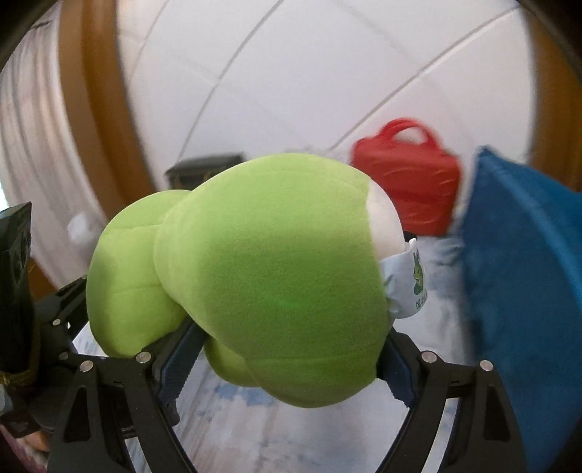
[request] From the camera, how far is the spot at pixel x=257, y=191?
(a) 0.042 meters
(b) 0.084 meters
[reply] b
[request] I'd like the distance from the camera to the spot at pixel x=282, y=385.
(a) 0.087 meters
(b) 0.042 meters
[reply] a
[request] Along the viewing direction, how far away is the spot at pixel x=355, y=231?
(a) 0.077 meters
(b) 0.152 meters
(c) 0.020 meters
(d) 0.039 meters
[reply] a
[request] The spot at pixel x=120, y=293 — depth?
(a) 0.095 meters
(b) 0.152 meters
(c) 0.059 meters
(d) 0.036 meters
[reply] a
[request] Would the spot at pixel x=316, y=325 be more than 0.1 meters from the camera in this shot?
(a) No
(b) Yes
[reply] a
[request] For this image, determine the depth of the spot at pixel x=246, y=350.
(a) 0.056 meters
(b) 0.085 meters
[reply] b
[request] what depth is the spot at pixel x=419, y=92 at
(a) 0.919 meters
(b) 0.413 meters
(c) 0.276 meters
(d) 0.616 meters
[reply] b
